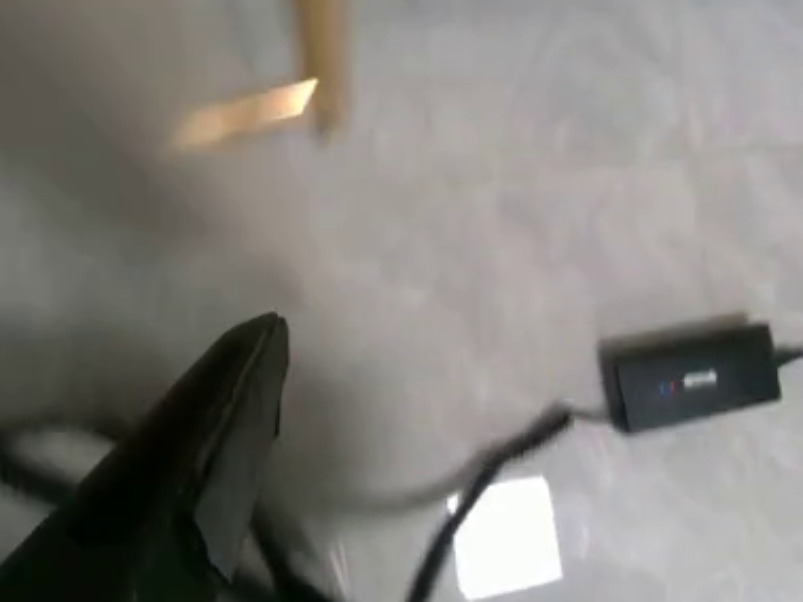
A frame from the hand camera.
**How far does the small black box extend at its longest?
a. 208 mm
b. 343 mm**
a.

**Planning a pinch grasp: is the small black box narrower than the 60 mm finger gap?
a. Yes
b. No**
b.

